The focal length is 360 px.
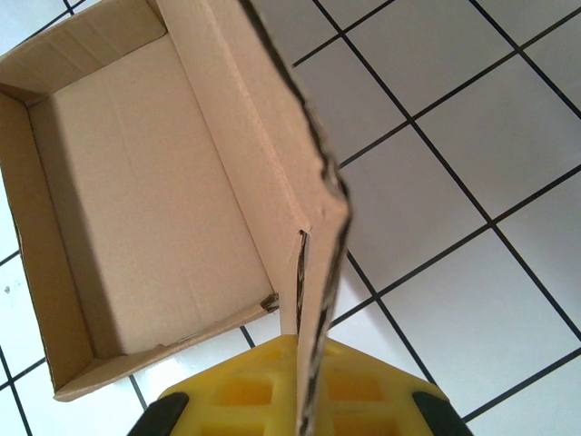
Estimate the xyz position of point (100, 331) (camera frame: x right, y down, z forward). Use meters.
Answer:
(-0.156, 0.091, 0.293)

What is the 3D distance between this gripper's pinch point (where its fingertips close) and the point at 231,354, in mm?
203

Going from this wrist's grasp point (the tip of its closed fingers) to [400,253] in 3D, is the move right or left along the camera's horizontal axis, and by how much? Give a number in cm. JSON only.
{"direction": "right", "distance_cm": 8.1}

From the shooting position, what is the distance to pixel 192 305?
286mm

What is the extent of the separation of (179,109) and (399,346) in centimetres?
26.7

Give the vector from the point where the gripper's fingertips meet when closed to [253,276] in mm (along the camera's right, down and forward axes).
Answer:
(-31, 9, 191)

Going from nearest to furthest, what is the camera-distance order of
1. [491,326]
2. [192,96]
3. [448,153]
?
[491,326], [448,153], [192,96]

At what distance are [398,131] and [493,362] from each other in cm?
18.2

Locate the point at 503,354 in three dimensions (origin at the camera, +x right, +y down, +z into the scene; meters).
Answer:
(0.147, 0.092, 0.246)

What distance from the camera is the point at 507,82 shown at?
10.91 inches

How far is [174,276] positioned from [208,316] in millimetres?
43

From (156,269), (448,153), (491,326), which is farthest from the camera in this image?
(156,269)

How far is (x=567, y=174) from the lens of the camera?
258 mm

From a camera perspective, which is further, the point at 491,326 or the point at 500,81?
the point at 500,81

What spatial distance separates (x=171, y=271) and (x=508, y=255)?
10.17 inches

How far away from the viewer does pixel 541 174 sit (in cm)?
26.1

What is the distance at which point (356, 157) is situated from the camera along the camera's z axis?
288mm

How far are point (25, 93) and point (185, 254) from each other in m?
0.22

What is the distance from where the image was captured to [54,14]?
368 mm

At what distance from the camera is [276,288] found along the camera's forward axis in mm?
271

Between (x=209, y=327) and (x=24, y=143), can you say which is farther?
(x=24, y=143)

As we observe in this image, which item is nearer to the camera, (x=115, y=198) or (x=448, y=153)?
(x=448, y=153)

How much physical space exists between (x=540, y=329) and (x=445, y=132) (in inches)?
6.17

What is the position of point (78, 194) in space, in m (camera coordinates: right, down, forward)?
(-0.190, -0.024, 0.319)

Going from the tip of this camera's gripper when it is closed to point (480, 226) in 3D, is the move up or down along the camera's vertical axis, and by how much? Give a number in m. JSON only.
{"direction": "up", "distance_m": 0.031}

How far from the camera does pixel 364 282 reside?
10.64 inches

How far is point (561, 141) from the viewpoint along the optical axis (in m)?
0.26
